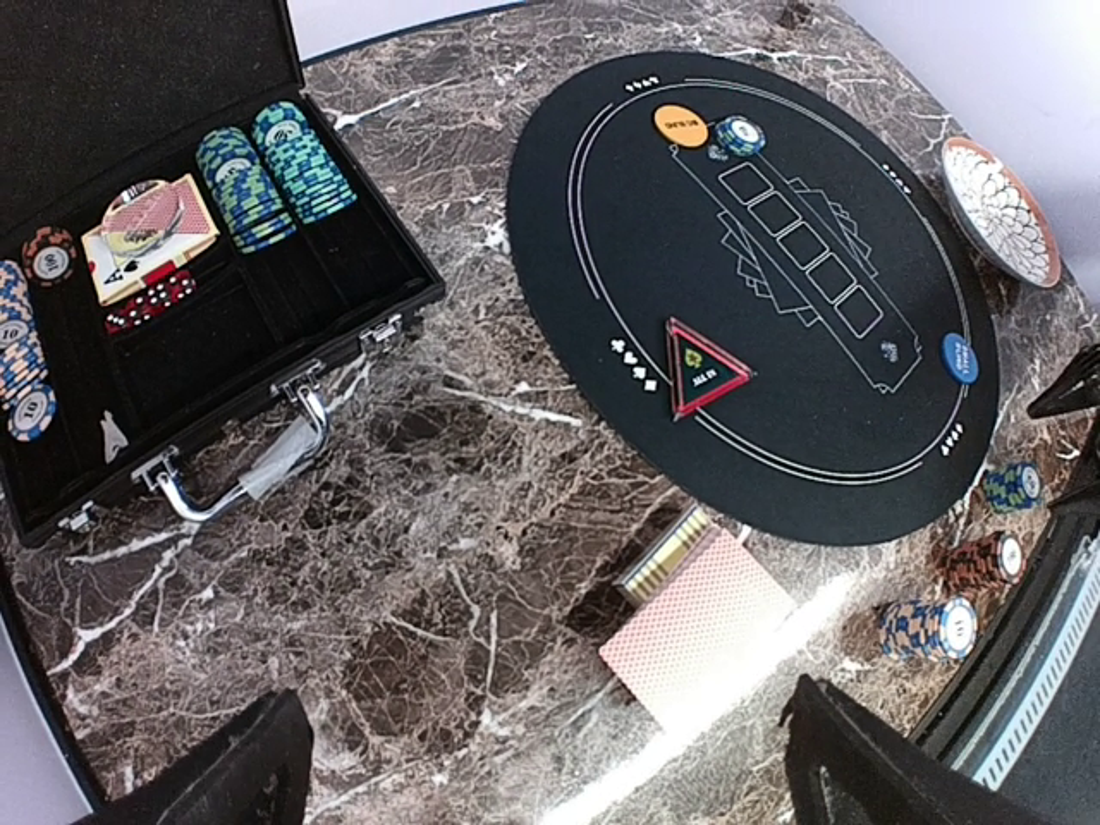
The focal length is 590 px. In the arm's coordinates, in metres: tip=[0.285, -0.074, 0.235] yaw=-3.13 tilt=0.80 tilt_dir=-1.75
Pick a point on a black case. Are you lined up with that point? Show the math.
Black case: at (116, 86)
Spot straight below the gripper: (466, 662)
Gap right in the image ≈ -0.257 m
Gap up in the image ≈ 0.322 m
Image right, in the arm's axes = (cos(yaw), sin(yaw)) = (cos(-3.13), sin(-3.13)) = (-1.000, -0.012)
Image up, in the arm's axes = (-sin(yaw), cos(yaw)) = (0.012, -1.000)
Move = gap right × image right + gap up × image up = -0.257 × (-1.000, -0.012) + 0.322 × (0.012, -1.000) = (0.261, -0.319) m
Target = tip + move = (0.285, -0.074) + (0.261, -0.319) = (0.546, -0.393) m
Length of the move = √(0.261² + (-0.319)²) = 0.412 m
Lined up (within 0.02 m)? 0.412 ≥ 0.02, so no
